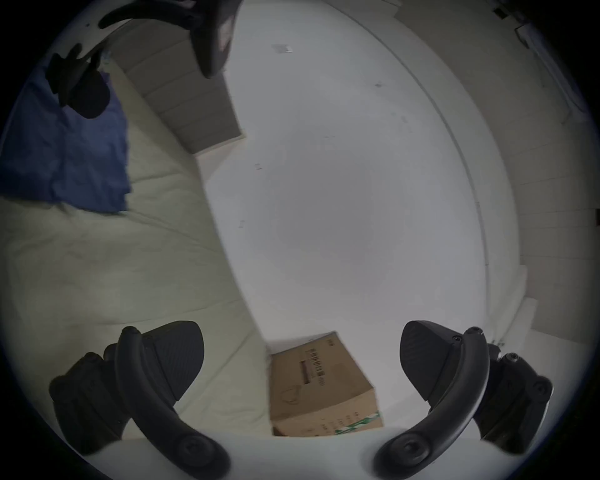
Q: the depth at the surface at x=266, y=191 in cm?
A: ~110.5 centimetres
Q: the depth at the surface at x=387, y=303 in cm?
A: ~117.5 centimetres
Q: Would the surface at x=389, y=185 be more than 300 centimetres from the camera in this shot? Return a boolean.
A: false
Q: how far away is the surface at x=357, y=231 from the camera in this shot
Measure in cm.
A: ~117.1 centimetres
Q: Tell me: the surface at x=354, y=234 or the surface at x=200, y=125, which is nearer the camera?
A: the surface at x=200, y=125
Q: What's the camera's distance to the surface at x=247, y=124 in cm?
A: ~109.5 centimetres
